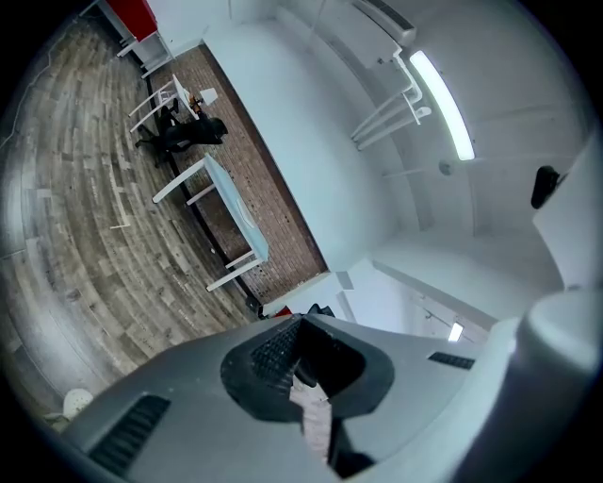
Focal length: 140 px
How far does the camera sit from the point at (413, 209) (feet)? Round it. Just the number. 7
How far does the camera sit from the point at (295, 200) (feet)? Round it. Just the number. 7
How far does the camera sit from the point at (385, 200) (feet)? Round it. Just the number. 8
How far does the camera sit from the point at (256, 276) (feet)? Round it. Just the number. 8
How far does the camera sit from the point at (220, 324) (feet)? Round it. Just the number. 4
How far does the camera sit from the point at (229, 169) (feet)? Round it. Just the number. 6
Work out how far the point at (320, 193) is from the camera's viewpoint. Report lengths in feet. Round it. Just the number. 7
